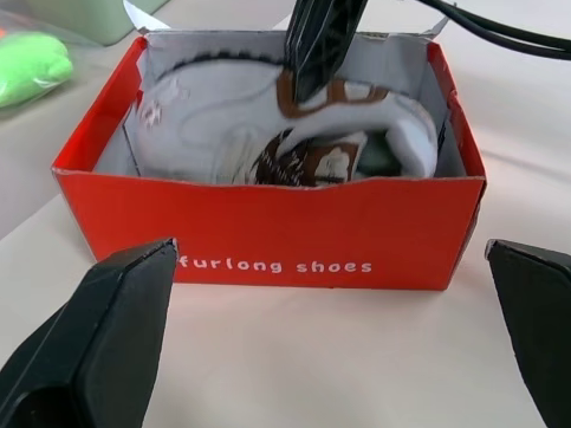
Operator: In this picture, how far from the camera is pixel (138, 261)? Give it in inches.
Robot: approximately 3.2 in
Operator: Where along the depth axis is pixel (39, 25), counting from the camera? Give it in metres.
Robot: approximately 0.464 m
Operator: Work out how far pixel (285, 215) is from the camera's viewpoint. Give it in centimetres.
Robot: approximately 19.9 cm
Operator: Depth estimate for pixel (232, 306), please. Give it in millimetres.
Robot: approximately 237 mm
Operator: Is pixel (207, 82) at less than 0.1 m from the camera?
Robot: no
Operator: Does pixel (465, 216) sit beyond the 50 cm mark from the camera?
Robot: no
